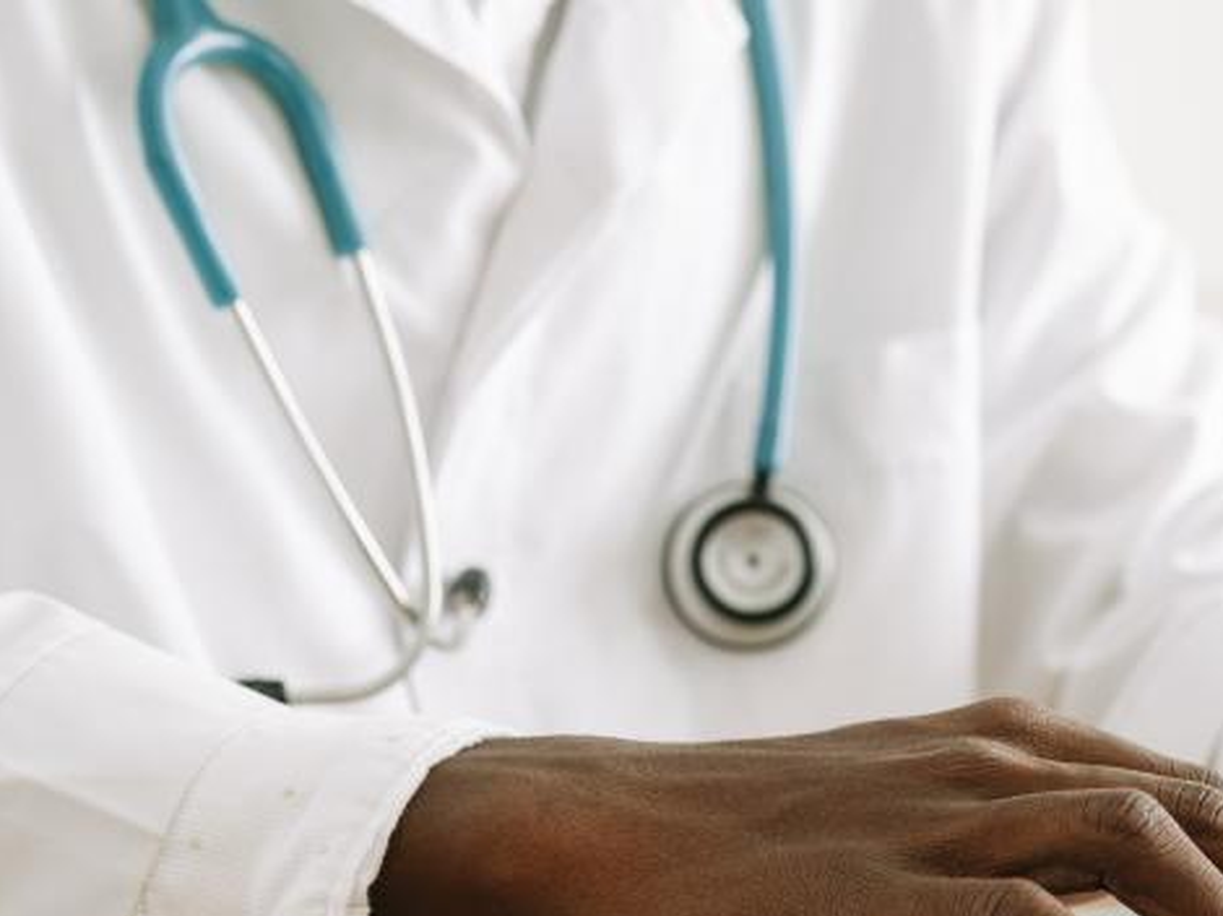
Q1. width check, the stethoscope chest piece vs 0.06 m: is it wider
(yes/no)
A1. no

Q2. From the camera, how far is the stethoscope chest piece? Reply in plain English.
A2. Roughly 1.054 m from the viewpoint.

